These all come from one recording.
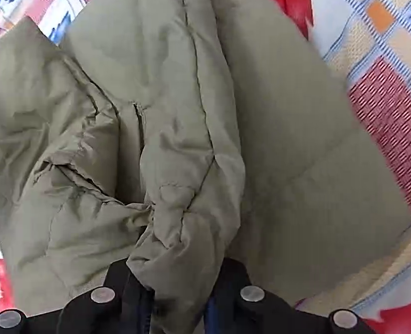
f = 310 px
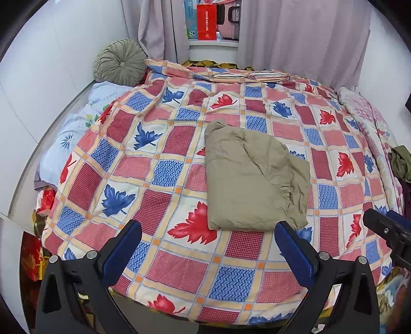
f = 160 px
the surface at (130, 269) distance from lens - 0.35 m.
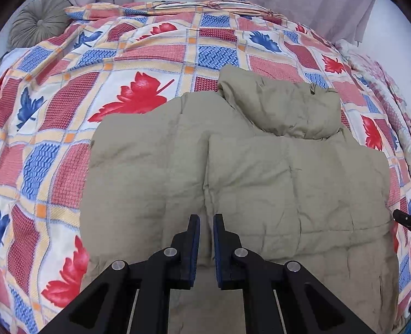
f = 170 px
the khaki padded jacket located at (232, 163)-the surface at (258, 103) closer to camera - The khaki padded jacket located at (232, 163).
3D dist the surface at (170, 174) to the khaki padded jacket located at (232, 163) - 0.07 m.
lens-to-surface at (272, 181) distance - 0.17 m.
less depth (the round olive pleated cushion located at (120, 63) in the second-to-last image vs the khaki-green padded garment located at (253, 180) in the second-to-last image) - The khaki-green padded garment.
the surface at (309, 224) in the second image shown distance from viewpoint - 0.41 m.
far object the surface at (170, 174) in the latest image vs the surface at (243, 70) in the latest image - The surface at (243, 70) in the latest image.
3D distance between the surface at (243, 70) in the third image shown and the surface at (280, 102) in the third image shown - 0.09 m.
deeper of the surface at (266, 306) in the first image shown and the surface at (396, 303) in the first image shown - The surface at (396, 303) in the first image shown.
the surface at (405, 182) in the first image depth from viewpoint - 0.15 m.
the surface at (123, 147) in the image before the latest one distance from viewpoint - 0.55 m.
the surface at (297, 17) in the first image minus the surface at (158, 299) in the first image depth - 0.11 m.
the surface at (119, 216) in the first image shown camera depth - 0.12 m.
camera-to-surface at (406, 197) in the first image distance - 0.15 m.
